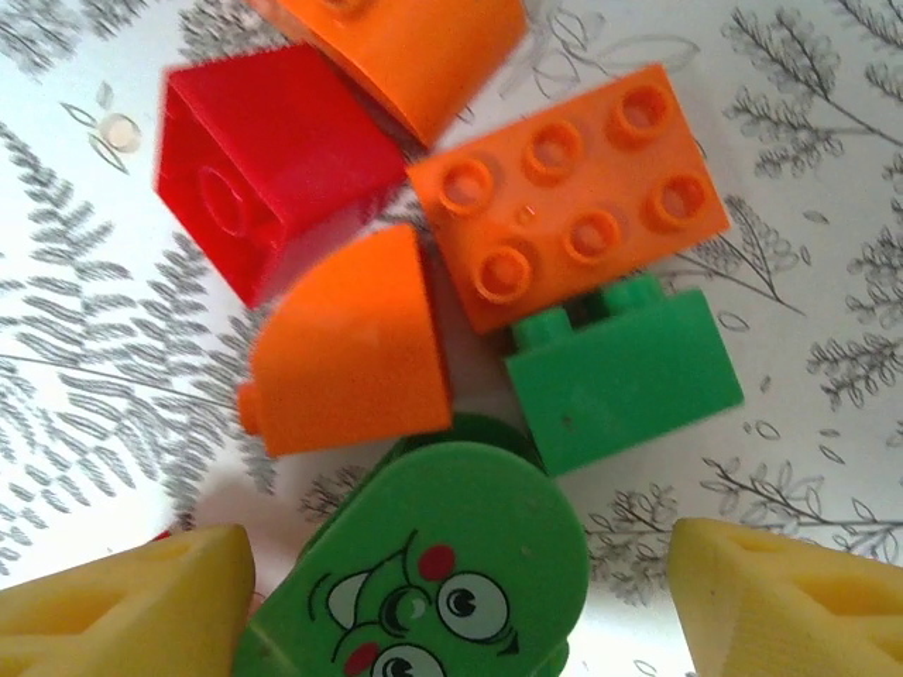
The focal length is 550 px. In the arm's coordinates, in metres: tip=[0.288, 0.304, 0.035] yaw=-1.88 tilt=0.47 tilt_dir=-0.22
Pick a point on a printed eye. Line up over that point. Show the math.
Printed eye: pixel (471, 600)
Where the gripper would land: (462, 547)
Offset right in the image ~ 0.002 m
Offset up in the image ~ -0.002 m
Image right, in the arm's axes = (cos(yaw), sin(yaw)) = (cos(-1.88), sin(-1.88)) = (-0.304, -0.953)
Image up, in the arm's axes = (-sin(yaw), cos(yaw)) = (0.953, -0.304)
Move = offset right * image right + offset up * image up = 0.002 * (-0.304, -0.953) + (-0.002) * (0.953, -0.304) = (-0.003, -0.001) m
Target = tip + move = (0.288, 0.304) + (-0.003, -0.001) = (0.285, 0.303) m
Distance to move = sqrt((-0.003)**2 + (-0.001)**2) = 0.003 m
Already lined up (within 0.02 m)? 0.003 < 0.02, so yes
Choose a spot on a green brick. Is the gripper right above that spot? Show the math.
Green brick: pixel (615, 381)
Where the gripper would land: (462, 547)
Offset right in the image ~ 0.024 m
Offset up in the image ~ 0.028 m
Image right, in the arm's axes = (cos(yaw), sin(yaw)) = (cos(-1.88), sin(-1.88)) = (-0.304, -0.953)
Image up, in the arm's axes = (-sin(yaw), cos(yaw)) = (0.953, -0.304)
Move = offset right * image right + offset up * image up = 0.024 * (-0.304, -0.953) + 0.028 * (0.953, -0.304) = (0.019, -0.031) m
Target = tip + move = (0.288, 0.304) + (0.019, -0.031) = (0.307, 0.273) m
Distance to move = sqrt(0.019**2 + (-0.031)**2) = 0.036 m
Lined up (within 0.02 m)? 0.036 >= 0.02, so no
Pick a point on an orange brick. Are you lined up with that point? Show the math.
Orange brick: pixel (587, 191)
Where the gripper would land: (462, 547)
Offset right in the image ~ 0.022 m
Offset up in the image ~ 0.059 m
Image right, in the arm's axes = (cos(yaw), sin(yaw)) = (cos(-1.88), sin(-1.88)) = (-0.304, -0.953)
Image up, in the arm's axes = (-sin(yaw), cos(yaw)) = (0.953, -0.304)
Move = offset right * image right + offset up * image up = 0.022 * (-0.304, -0.953) + 0.059 * (0.953, -0.304) = (0.050, -0.039) m
Target = tip + move = (0.288, 0.304) + (0.050, -0.039) = (0.338, 0.265) m
Distance to move = sqrt(0.050**2 + (-0.039)**2) = 0.063 m
Lined up (within 0.02 m)? 0.063 >= 0.02, so no
